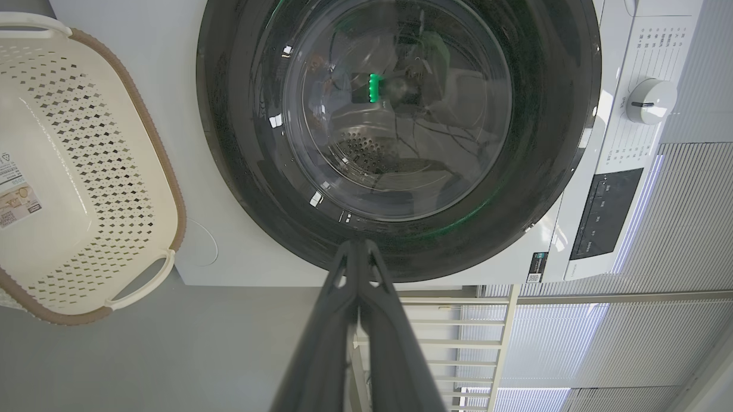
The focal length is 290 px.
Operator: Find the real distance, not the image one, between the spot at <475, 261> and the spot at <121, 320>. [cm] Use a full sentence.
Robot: Measured in 3D, the distance from the spot at <475, 261> to the spot at <121, 320> is 54.5 cm.
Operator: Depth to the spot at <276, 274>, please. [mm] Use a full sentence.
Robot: Measured from the camera, the spot at <276, 274> is 511 mm away.
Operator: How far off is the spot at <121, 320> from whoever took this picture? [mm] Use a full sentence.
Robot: From where the picture was taken, the spot at <121, 320> is about 445 mm away.
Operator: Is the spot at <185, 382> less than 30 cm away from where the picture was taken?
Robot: no
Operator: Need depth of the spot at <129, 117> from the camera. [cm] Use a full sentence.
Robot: The spot at <129, 117> sits 35.5 cm from the camera.
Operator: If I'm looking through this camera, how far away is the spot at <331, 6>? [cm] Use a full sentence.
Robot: The spot at <331, 6> is at a depth of 31.8 cm.
